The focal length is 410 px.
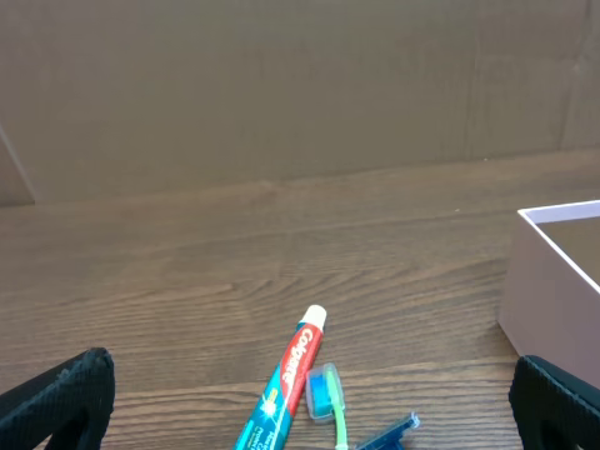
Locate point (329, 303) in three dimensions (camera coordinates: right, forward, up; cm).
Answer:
(2.7, 36.4, -7.0)

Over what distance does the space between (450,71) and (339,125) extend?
16.5 centimetres

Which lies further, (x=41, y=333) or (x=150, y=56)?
(x=150, y=56)

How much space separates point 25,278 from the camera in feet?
1.512

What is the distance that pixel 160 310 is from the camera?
382 millimetres

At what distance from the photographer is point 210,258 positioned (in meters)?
0.451

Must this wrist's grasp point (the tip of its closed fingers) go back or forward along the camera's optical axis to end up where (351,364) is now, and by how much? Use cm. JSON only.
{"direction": "forward", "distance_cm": 20.5}

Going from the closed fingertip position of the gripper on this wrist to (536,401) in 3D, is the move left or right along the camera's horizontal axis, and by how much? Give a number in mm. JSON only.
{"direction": "right", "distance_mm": 47}

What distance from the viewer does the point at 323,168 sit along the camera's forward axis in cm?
60.5

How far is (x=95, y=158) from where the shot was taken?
0.597 m

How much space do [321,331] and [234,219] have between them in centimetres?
24.9

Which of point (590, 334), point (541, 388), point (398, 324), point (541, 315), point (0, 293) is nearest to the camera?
point (541, 388)

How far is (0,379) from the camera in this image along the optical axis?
33.2cm

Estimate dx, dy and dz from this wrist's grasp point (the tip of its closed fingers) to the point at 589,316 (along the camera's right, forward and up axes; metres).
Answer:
(0.155, 0.118, -0.016)

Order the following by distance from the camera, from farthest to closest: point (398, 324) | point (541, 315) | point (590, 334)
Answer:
point (398, 324)
point (541, 315)
point (590, 334)

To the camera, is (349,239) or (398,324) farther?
(349,239)

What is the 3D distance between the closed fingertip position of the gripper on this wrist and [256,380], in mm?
222

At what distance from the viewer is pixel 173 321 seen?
1.205 ft

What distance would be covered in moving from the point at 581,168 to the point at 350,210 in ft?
1.072

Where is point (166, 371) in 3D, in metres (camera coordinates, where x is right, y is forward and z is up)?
(-0.103, 0.317, -0.114)

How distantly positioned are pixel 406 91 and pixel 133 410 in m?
0.485

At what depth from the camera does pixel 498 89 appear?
21.58 inches

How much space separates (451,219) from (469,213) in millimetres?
26

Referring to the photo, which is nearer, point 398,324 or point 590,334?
point 590,334

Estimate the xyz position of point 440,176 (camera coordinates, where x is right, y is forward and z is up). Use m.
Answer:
(0.198, 0.562, 0.068)

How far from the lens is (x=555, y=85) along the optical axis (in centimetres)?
54.6

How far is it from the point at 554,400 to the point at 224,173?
0.568 metres
